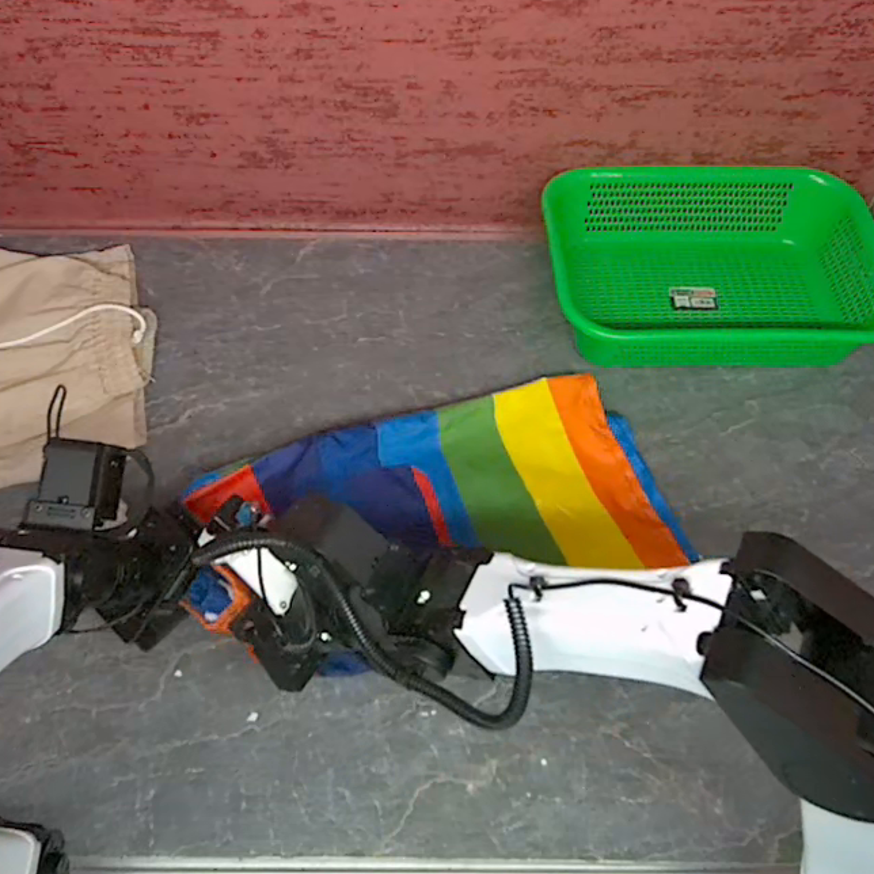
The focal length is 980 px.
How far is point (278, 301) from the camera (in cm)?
117.8
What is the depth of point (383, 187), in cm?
121.5
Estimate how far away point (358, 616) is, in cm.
66.9
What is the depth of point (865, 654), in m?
0.508
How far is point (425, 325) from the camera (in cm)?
115.8
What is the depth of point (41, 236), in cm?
123.9
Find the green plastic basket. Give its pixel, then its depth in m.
(776, 269), 1.212 m
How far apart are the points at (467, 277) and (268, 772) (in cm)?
61.6
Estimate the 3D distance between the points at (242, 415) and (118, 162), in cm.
35.9
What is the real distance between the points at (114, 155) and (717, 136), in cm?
71.6
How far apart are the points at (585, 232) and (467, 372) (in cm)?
25.4
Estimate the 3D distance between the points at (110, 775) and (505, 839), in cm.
33.4
